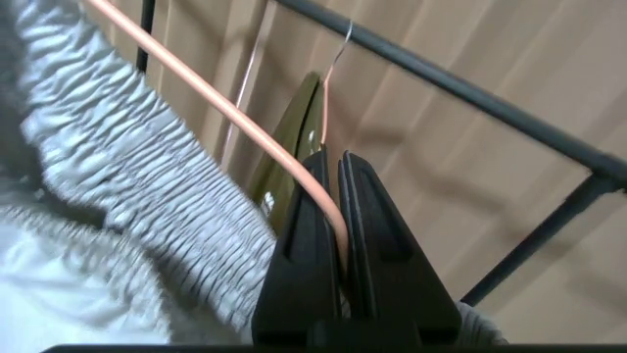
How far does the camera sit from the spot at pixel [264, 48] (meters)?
Estimated at 0.618 m.
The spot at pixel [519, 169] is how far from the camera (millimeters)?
Its depth is about 529 mm.
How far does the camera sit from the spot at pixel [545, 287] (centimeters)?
Looks like 64.0 cm.
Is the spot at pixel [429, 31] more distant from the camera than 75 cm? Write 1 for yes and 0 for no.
0
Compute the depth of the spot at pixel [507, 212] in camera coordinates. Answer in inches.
Around 22.7 in.
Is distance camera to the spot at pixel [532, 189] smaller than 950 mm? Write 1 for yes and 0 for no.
1
